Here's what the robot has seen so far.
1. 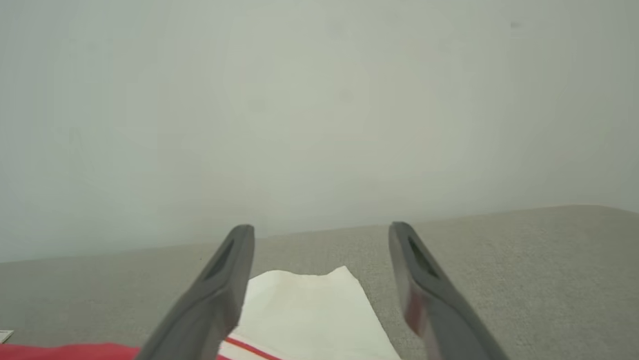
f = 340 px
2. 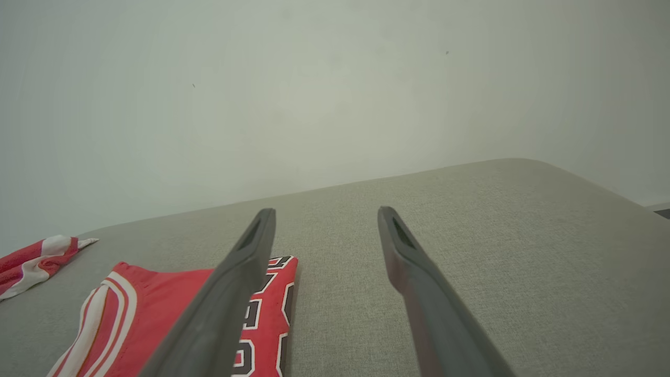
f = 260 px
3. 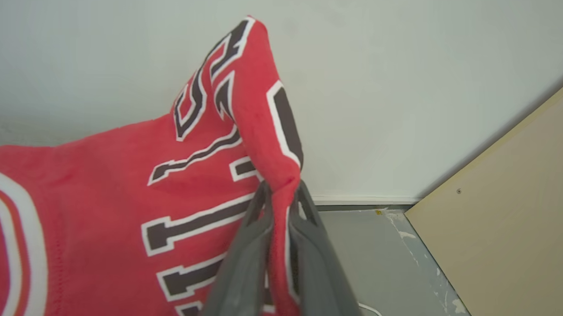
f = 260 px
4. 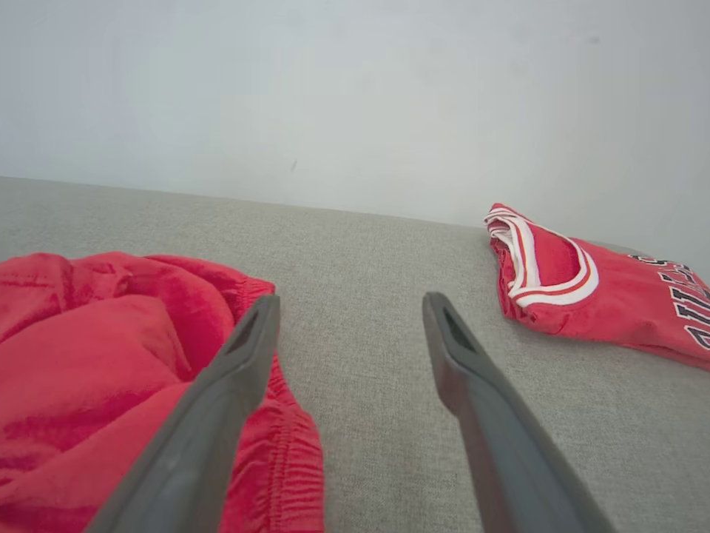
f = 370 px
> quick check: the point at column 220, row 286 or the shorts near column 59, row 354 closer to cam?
The shorts near column 59, row 354.
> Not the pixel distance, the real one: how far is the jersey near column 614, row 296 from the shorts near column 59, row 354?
Approx. 13.0 inches.
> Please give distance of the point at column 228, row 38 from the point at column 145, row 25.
Approx. 4.8 inches.
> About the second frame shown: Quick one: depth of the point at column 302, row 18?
Approx. 20.6 inches.
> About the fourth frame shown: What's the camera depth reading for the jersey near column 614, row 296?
Approx. 9.9 inches.
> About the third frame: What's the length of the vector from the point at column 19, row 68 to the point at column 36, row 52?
Approx. 1.1 inches.
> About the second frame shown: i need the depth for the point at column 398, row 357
Approx. 7.4 inches.
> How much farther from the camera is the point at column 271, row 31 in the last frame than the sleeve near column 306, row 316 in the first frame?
8.9 inches.
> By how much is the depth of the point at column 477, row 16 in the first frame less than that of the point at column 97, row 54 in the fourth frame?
3.4 inches.
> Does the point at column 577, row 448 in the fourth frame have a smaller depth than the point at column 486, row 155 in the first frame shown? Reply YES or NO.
YES.
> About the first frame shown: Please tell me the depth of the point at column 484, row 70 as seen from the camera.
Approx. 18.6 inches.
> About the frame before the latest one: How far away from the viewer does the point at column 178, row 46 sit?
Approx. 12.3 inches.
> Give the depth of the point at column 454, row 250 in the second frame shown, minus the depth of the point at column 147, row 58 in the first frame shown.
-9.1 inches.
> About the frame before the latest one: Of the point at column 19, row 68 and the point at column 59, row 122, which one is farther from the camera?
The point at column 59, row 122.
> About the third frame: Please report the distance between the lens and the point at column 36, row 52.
Approx. 11.1 inches.
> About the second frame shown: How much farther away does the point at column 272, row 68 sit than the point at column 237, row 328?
Approx. 19.4 inches.
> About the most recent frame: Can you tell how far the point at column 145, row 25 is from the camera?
Approx. 20.1 inches.
